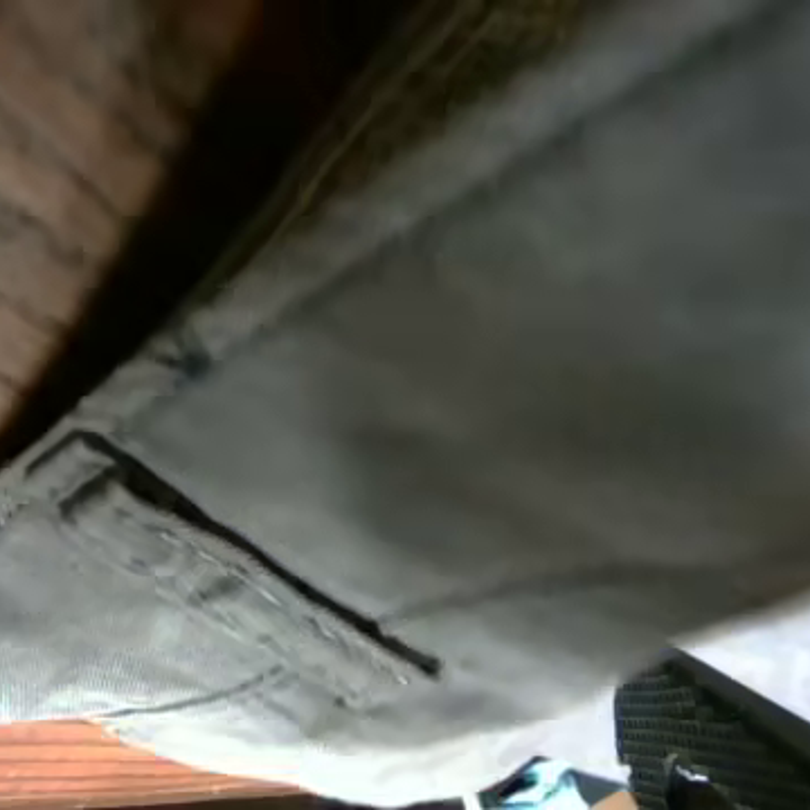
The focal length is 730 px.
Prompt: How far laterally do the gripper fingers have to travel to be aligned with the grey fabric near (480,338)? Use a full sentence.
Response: Lining my fingers up with the grey fabric near (480,338) takes a sideways move of 0.7 in to the right.

